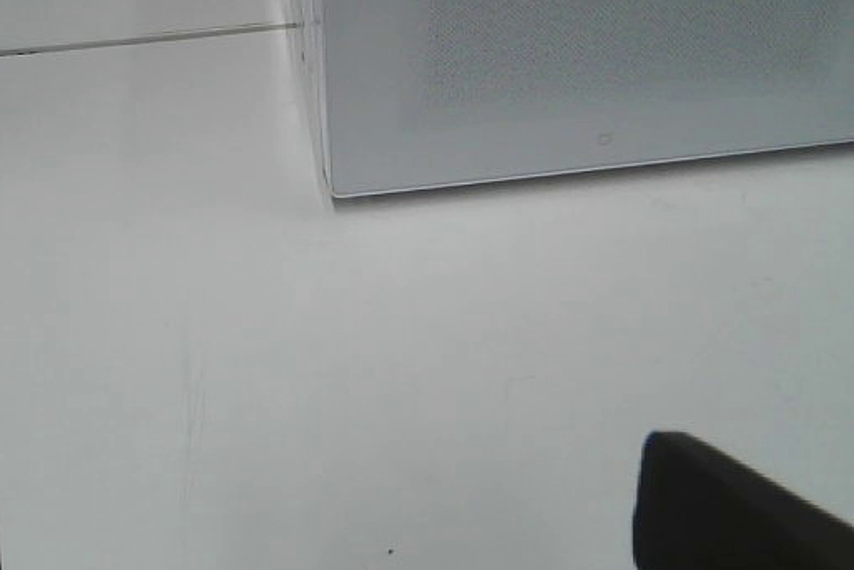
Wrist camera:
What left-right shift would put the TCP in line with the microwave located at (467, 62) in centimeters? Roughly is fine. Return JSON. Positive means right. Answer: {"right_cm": 9}
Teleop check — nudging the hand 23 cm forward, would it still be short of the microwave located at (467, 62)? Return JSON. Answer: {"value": true}
